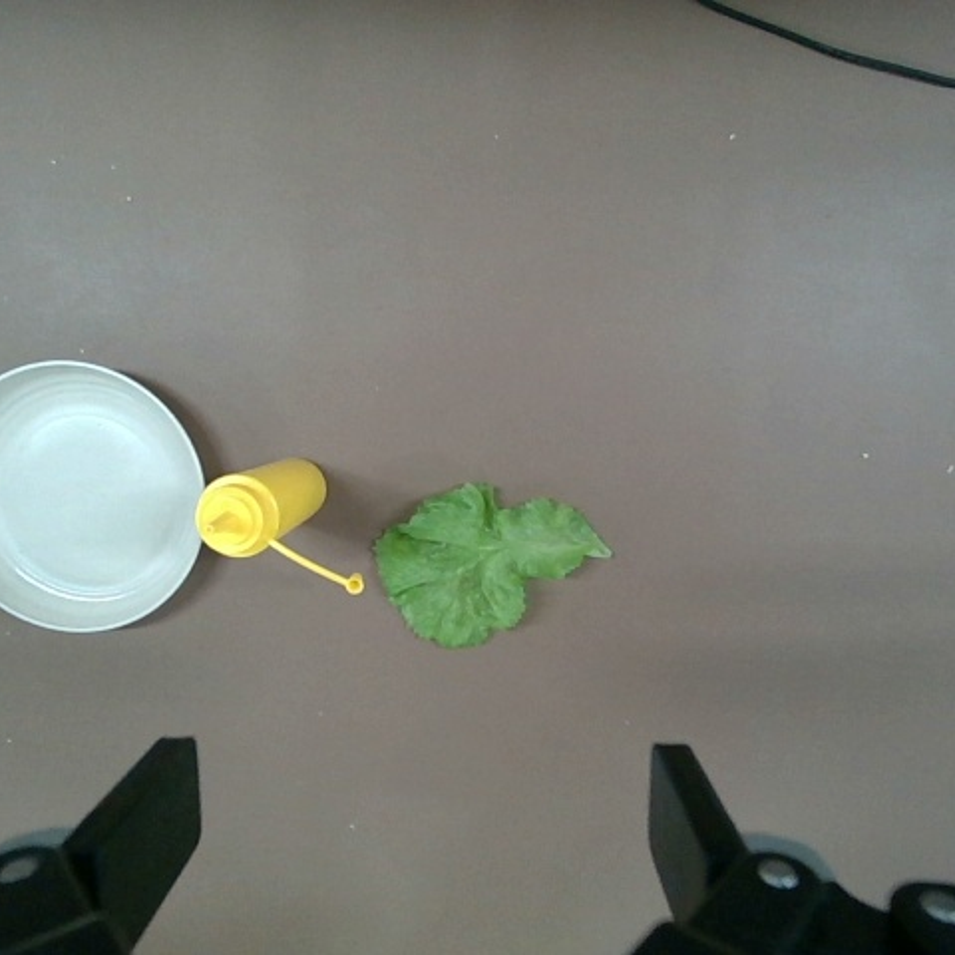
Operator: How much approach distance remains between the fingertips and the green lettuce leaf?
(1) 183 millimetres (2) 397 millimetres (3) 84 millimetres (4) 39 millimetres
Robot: 2
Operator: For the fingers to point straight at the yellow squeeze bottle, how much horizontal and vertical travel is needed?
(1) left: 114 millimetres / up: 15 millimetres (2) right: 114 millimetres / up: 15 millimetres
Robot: 1
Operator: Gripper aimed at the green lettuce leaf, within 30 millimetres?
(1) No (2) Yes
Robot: 1
